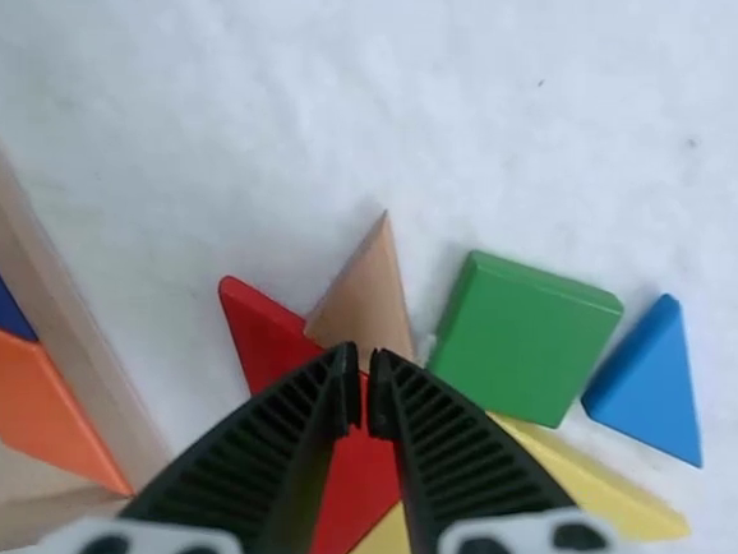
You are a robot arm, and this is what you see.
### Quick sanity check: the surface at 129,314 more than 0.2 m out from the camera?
No.

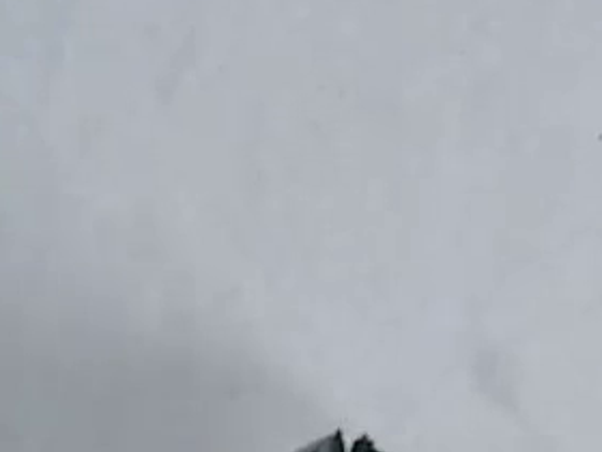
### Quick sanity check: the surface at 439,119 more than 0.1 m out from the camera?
Yes.

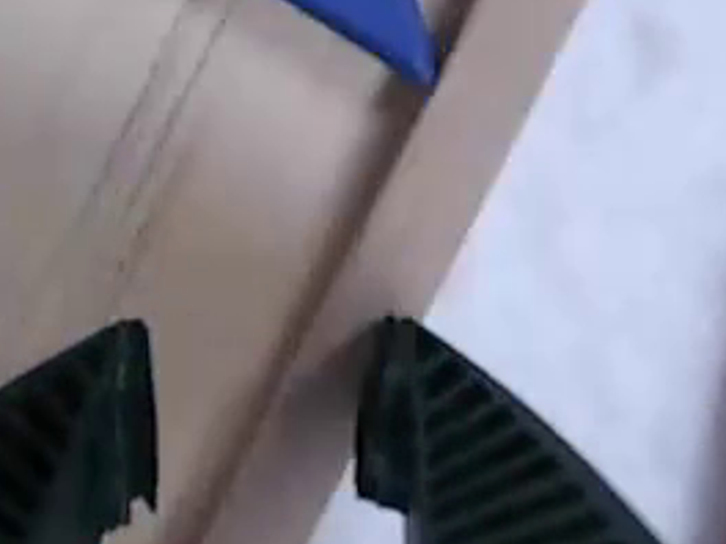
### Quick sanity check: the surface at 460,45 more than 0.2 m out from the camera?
No.

